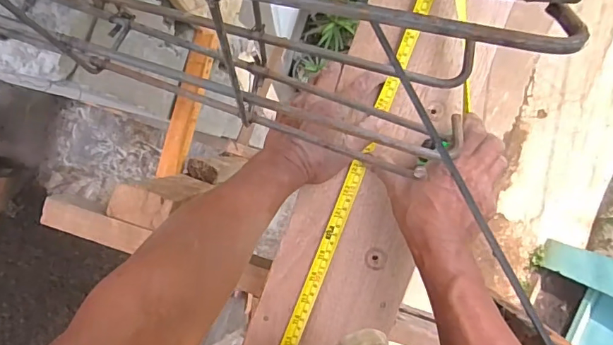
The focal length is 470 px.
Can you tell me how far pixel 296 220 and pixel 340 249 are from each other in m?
0.058

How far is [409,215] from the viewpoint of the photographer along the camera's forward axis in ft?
1.466

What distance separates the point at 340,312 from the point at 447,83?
0.268 metres

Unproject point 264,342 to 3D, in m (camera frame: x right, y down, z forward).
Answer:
(-0.046, 0.185, 0.513)

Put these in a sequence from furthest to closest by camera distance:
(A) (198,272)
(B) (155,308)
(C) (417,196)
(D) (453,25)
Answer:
1. (C) (417,196)
2. (A) (198,272)
3. (B) (155,308)
4. (D) (453,25)

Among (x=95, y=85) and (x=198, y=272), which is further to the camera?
(x=95, y=85)

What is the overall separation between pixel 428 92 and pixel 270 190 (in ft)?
0.700

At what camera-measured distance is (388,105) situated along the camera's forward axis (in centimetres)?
51.2

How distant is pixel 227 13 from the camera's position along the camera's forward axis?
38.74 inches

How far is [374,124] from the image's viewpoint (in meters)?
0.498

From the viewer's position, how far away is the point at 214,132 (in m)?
1.448

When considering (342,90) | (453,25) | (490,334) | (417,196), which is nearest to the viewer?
(453,25)

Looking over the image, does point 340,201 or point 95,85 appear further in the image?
point 95,85

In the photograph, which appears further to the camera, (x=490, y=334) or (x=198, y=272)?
(x=490, y=334)

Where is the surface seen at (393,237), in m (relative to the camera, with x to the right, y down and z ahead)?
(0.094, 0.071, 0.514)

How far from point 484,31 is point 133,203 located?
1.538 ft

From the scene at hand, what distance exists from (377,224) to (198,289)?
0.838 feet

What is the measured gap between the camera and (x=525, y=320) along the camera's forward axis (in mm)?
599

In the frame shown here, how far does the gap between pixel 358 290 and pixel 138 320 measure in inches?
11.95

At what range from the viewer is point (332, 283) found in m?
0.516

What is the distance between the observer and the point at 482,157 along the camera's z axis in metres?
0.453

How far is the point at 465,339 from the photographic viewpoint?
0.374m

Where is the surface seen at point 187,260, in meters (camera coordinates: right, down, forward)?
(-0.077, 0.057, 0.301)
